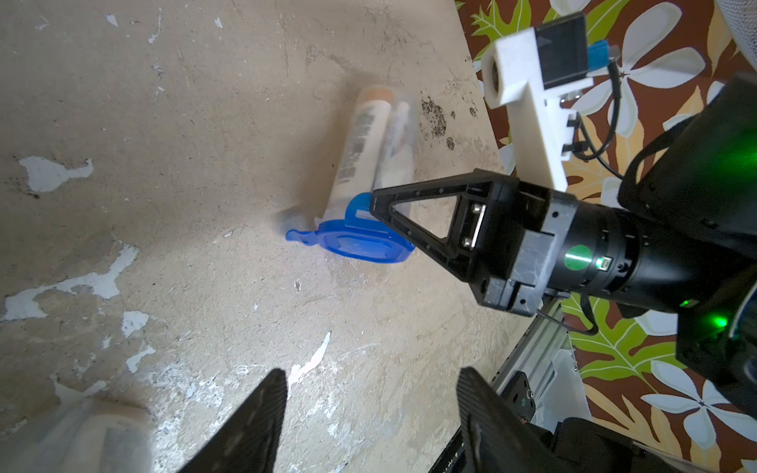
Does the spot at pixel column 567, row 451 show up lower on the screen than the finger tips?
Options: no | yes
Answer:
yes
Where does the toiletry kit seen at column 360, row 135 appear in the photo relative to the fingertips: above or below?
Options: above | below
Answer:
above
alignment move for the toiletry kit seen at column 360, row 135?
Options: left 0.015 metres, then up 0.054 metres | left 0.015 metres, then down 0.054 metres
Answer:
left 0.015 metres, then up 0.054 metres
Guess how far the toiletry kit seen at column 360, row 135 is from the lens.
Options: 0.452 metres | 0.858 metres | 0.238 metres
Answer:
0.238 metres
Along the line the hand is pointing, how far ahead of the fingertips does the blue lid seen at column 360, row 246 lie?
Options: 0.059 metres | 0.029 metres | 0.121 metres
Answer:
0.121 metres
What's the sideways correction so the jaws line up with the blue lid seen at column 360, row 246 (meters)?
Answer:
Left 0.013 metres.
